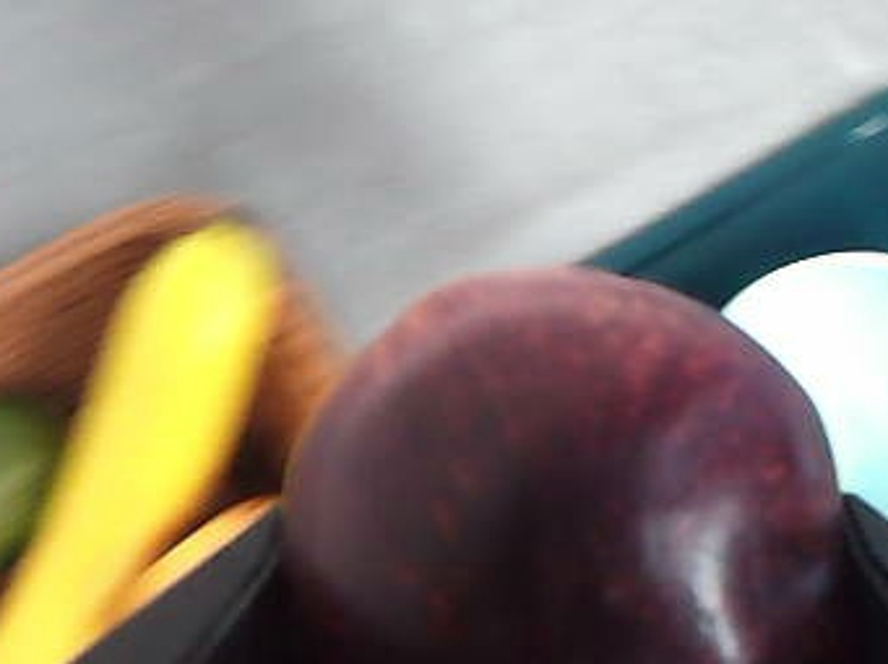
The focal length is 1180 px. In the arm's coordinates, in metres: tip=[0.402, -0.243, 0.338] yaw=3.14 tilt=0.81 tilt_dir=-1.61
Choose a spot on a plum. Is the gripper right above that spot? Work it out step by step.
Plum: pixel (568, 563)
Spot straight below the gripper: (581, 535)
Gap right in the picture ≈ -0.002 m
Gap up in the picture ≈ -0.009 m
Picture right, in the arm's axes = (cos(yaw), sin(yaw)) = (cos(3.14), sin(3.14)) = (-1.000, 0.002)
Picture up, in the arm's axes = (-sin(yaw), cos(yaw)) = (-0.002, -1.000)
Move = gap right × picture right + gap up × picture up = -0.002 × (-1.000, 0.002) + (-0.009) × (-0.002, -1.000) = (0.002, 0.009) m
Goal = tip + move = (0.402, -0.243) + (0.002, 0.009) = (0.404, -0.234) m
Distance to move = √(0.002² + 0.009²) = 0.009 m
Lined up (within 0.02 m)? 0.009 < 0.02, so yes
